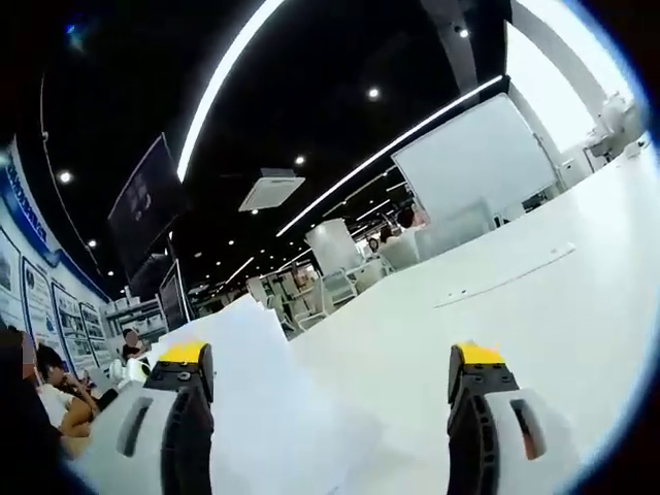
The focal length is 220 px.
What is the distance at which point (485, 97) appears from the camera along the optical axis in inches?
114.04

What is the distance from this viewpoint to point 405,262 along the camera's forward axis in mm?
2224

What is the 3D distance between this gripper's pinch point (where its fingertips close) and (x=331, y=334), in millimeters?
430

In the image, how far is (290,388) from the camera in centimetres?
22.9

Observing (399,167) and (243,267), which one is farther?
(243,267)

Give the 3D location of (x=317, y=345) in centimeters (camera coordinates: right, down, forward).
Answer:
(-3.2, 22.7, 48.1)

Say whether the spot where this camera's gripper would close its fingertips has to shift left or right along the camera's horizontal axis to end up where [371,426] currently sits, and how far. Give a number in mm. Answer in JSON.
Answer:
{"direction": "right", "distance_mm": 26}

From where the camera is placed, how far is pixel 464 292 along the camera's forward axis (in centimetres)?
34.5

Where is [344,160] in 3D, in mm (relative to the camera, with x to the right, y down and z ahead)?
(289, -1796, 4064)

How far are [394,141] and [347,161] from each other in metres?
1.043

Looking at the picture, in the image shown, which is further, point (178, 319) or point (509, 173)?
point (509, 173)

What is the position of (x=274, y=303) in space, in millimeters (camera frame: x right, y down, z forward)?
(-734, 703, 2747)

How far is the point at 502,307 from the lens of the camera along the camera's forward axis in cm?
21.5

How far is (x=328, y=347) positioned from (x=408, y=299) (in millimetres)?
228

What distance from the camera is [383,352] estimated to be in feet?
0.983

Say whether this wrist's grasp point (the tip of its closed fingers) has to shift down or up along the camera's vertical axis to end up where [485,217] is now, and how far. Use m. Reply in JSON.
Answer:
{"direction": "up", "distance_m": 0.206}

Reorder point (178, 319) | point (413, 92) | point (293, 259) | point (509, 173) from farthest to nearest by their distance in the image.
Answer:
point (293, 259), point (413, 92), point (509, 173), point (178, 319)

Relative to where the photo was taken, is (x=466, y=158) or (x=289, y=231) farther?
(x=289, y=231)

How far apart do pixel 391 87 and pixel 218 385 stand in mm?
3635

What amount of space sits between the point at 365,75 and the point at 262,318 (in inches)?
123.07

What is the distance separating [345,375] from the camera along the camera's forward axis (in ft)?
0.897

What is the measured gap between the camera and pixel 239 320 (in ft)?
0.888

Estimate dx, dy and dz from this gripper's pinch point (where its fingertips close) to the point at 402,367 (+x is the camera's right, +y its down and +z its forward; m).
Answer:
(0.078, 0.089, 0.102)

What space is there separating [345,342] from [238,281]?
5563 mm

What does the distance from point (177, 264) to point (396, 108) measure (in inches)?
150.50

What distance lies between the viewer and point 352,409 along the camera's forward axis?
18.6cm

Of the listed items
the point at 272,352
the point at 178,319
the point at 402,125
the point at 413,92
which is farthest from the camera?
the point at 402,125
